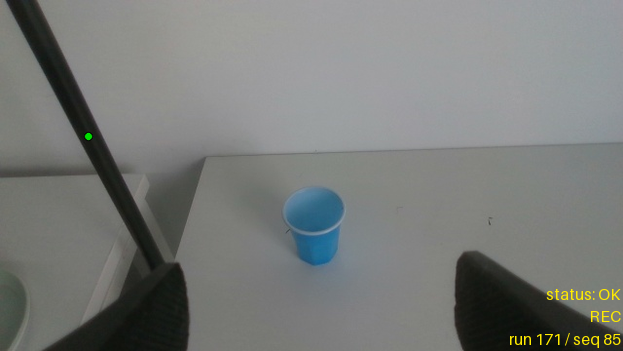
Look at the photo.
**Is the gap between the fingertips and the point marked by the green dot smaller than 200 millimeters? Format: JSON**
{"estimate": false}

